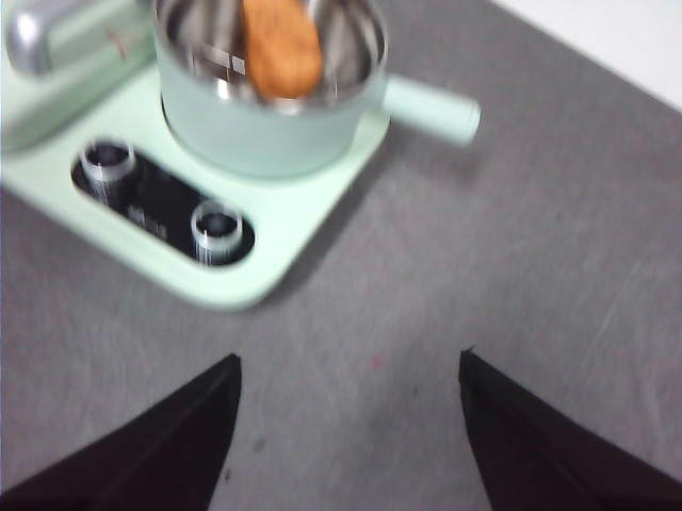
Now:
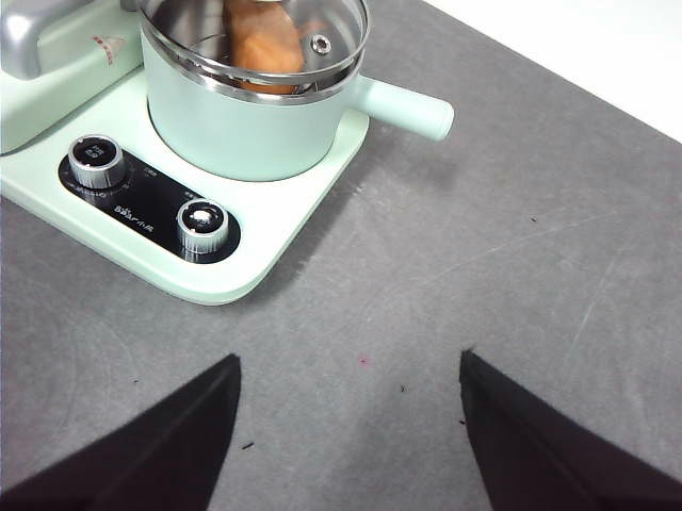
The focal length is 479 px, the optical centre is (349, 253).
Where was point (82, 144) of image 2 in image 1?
[94, 142]
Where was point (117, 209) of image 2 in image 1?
[130, 209]
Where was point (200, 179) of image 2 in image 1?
[215, 178]
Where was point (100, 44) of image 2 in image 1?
[113, 38]
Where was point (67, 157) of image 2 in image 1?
[79, 155]
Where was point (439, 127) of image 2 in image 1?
[464, 130]
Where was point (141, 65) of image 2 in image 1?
[155, 58]
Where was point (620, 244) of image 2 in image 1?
[648, 243]
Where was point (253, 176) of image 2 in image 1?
[268, 175]
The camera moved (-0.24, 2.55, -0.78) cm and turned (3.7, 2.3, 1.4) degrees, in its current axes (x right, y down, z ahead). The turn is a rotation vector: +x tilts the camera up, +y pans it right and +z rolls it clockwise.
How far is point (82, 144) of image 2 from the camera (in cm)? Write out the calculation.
In image 1: (94, 142)
Lens distortion: small
With the camera's turn undone = (94, 142) rotated by (-3.7, -2.3, -1.4) degrees = (70, 179)
Shift in y = 179 - 144 = 35 px
Pixels from centre = 179 - 253 = -74 px
Depth = (focal length · move down - pixels from centre · move ahead) / shift = (479 · 2.55 - (-74) · (-0.78)) / 35 = (1221.45 - 57.72) / 35 = 1163.73 / 35 = 33.2 cm
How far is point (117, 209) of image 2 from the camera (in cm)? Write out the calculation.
In image 1: (130, 209)
Lens distortion: small
With the camera's turn undone = (130, 209) rotated by (-3.7, -2.3, -1.4) degrees = (106, 245)
Shift in y = 245 - 209 = 36 px
Pixels from centre = 245 - 253 = -8 px
Depth = (focal length · move down - pixels from centre · move ahead) / shift = (479 · 2.55 - (-8) · (-0.78)) / 36 = (1221.45 - 6.24) / 36 = 1215.21 / 36 = 33.8 cm
